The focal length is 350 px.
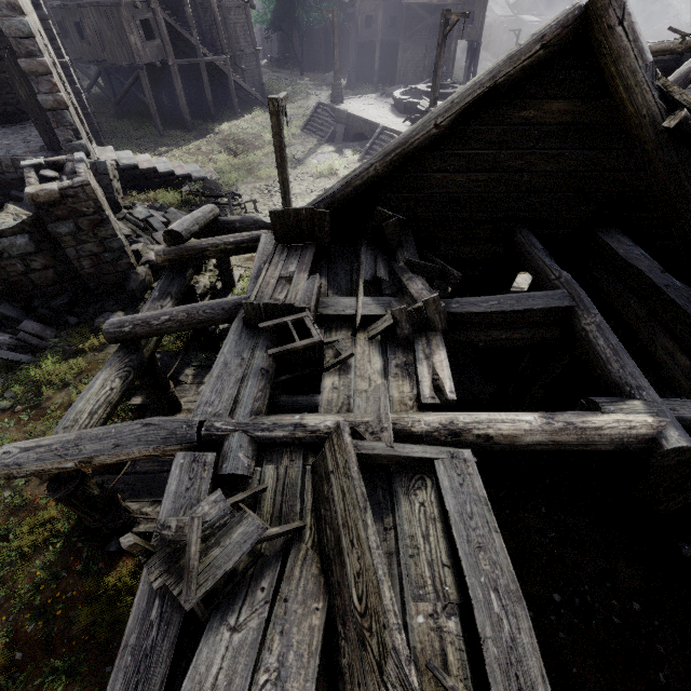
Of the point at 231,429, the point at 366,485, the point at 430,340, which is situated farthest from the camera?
the point at 430,340

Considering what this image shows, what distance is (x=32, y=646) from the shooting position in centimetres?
483

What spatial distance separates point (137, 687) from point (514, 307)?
5.39 metres

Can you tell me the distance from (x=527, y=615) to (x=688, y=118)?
218 inches

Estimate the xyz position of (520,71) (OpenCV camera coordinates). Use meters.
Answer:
(2.51, -3.91, 4.94)

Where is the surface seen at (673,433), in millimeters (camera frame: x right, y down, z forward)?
(3281, 881, 3459)

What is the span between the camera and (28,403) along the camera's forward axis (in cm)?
745

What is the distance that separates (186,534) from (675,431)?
4544mm

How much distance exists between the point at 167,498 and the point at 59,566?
4.39m

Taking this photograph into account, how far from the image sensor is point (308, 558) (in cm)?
277

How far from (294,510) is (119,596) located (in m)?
4.25

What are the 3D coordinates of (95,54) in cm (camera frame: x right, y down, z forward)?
(-1707, -1987, 2359)

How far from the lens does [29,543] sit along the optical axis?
552 cm

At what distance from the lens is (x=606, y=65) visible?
4.55 m

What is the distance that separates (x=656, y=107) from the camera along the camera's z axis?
432 centimetres

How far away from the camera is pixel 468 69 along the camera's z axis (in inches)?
1462

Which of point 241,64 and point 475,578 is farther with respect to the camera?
point 241,64

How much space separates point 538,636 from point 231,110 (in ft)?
119

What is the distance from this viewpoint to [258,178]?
59.9 feet

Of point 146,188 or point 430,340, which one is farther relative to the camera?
point 146,188

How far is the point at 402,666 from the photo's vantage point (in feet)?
5.87

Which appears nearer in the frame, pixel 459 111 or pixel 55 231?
pixel 459 111

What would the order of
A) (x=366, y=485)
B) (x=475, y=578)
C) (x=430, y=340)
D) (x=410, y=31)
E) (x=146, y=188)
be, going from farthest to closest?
(x=410, y=31) → (x=146, y=188) → (x=430, y=340) → (x=366, y=485) → (x=475, y=578)
